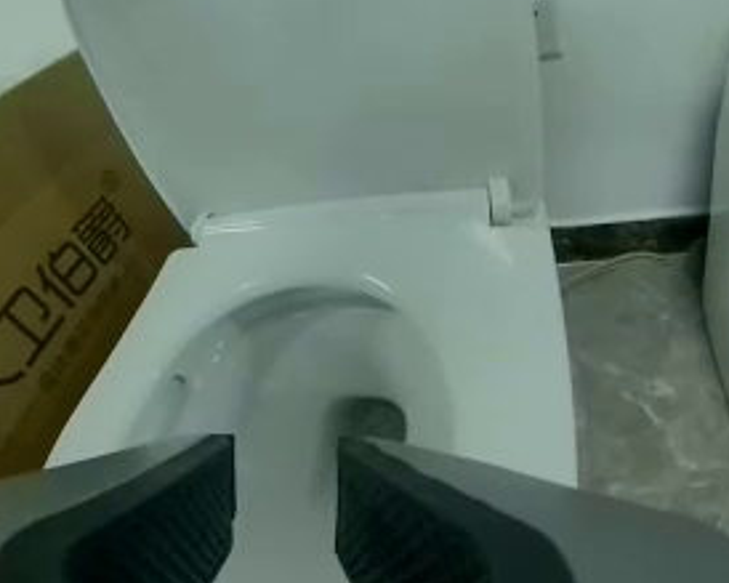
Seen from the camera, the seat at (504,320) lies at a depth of 25 centimeters.
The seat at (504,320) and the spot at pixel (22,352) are 50 centimeters apart.
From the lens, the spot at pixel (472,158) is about 29 centimeters away.
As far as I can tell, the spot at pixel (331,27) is 24 centimeters from the camera.
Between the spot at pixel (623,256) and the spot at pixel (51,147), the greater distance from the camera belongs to the spot at pixel (623,256).
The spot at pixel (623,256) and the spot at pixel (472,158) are 61 centimeters apart.
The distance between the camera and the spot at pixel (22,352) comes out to 37 centimeters.
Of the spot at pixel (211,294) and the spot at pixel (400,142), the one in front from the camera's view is the spot at pixel (400,142).
